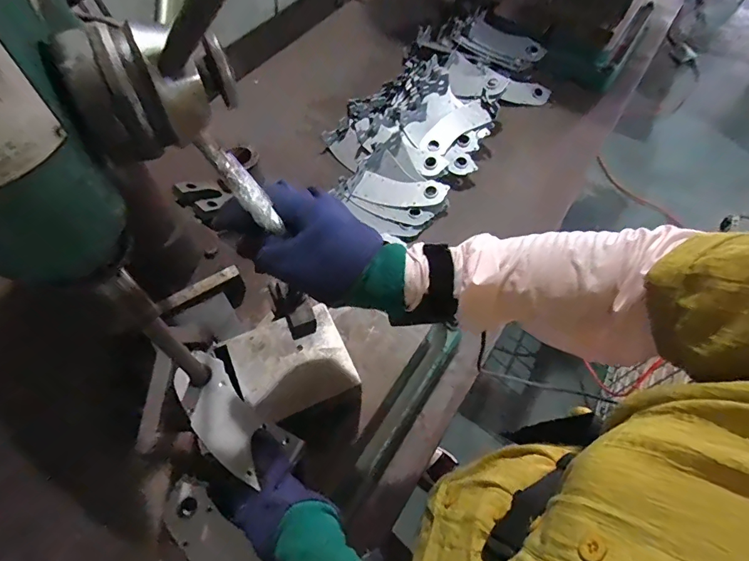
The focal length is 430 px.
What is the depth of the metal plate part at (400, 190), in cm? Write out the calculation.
Endpoints: (354, 187), (444, 199)
True size: about 17.3 cm
Size in the image = sqrt((444 - 354)^2 + (199 - 187)^2) = 91 px
Distance = focal length * true size / size in the image = 430 * 17.3 / 91 = 81.7 cm
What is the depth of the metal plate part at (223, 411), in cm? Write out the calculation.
Endpoints: (178, 368), (258, 489)
True size: about 15.7 cm
Size in the image = sqrt((258 - 178)^2 + (489 - 368)^2) = 145 px
Distance = focal length * true size / size in the image = 430 * 15.7 / 145 = 46.6 cm
